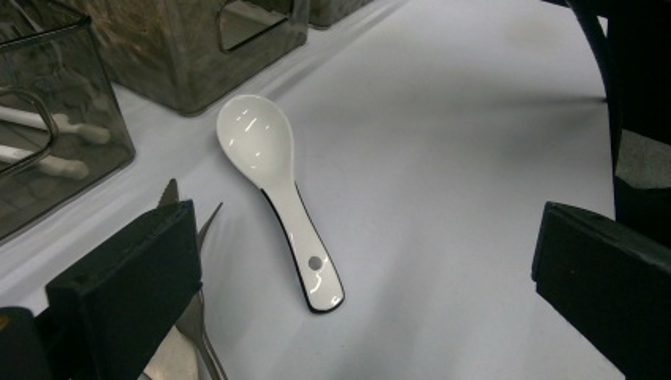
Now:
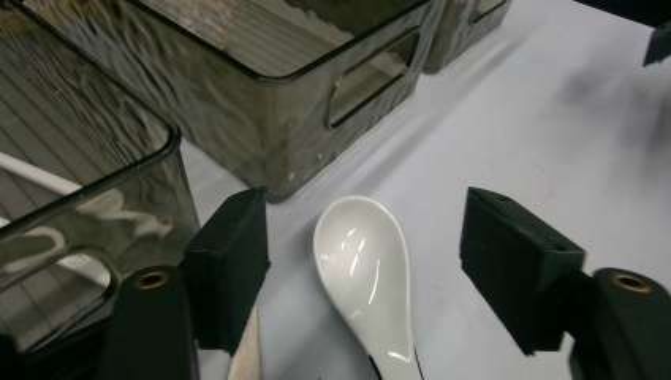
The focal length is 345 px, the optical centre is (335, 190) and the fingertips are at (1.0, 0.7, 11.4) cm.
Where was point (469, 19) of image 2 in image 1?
out of view
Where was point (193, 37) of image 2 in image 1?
out of view
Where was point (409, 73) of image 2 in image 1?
[294, 20]
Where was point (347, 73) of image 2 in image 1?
[228, 2]
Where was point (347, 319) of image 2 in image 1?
[244, 172]
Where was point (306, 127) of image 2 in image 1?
[201, 43]
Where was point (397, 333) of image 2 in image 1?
[282, 173]
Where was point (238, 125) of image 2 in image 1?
[145, 45]
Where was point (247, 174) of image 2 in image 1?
[161, 92]
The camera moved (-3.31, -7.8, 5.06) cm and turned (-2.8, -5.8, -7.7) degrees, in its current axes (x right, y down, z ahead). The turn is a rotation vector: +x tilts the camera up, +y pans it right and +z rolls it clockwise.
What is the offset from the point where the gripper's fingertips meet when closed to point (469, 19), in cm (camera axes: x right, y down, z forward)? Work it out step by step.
In image 1: out of view, so can't triangulate
Depth by eye ≈ 26.1 cm
Right of the camera = (x - centre x) * depth / focal length = (469 - 335) * 26.1 / 345 = 10.1 cm
Down from the camera = (y - centre y) * depth / focal length = (19 - 190) * 26.1 / 345 = -12.9 cm
Offset = (right, down, depth) - fingertips = (10.1, -12.9, 26.1) - (1.0, 0.7, 11.4) = (9.1, -13.6, 14.7) cm
Between the fingers? no
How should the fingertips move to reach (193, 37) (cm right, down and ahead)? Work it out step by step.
In image 1: out of view, so can't triangulate
Depth by eye ≈ 13.5 cm
Right of the camera = (x - centre x) * depth / focal length = (193 - 335) * 13.5 / 345 = -5.6 cm
Down from the camera = (y - centre y) * depth / focal length = (37 - 190) * 13.5 / 345 = -6.0 cm
Offset = (right, down, depth) - fingertips = (-5.6, -6.0, 13.5) - (1.0, 0.7, 11.4) = (-6.6, -6.7, 2.1) cm
Between the fingers? no
